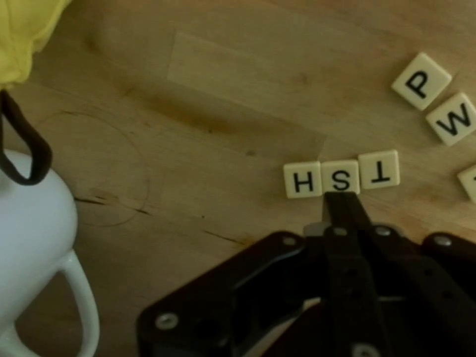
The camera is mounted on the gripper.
From the image, the width of the tile at pixel (x=422, y=81) is estimated at 19 millimetres.
The depth at the white mug at pixel (x=15, y=219) is 157 millimetres.
A straight line from the tile at pixel (x=422, y=81) to the white mug at pixel (x=15, y=219) would be 187 millimetres long.
